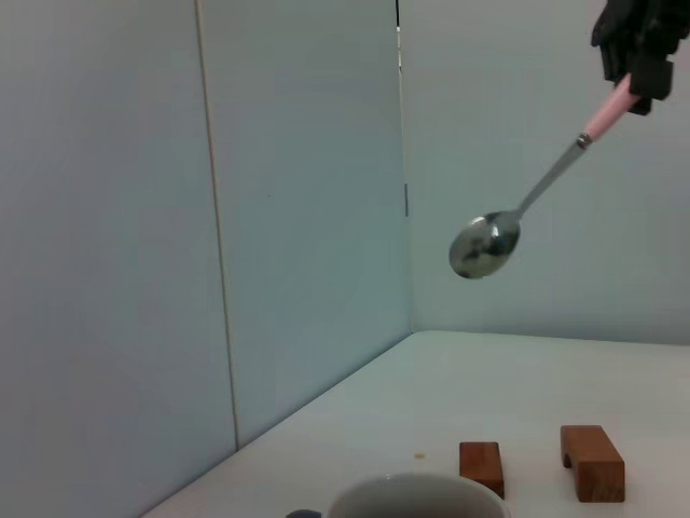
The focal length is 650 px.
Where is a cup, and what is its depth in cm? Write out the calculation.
Position in the image: (411, 495)
Edges: (341, 495), (497, 495)
Size in the image = 497 - 341 = 156 px
Real size ≈ 6.6 cm
Depth = focal length * real size / size in the image = 650 * 6.6 / 156 = 27.5 cm
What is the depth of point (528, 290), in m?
0.82
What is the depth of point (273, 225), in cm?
59.3
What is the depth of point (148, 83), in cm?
45.7
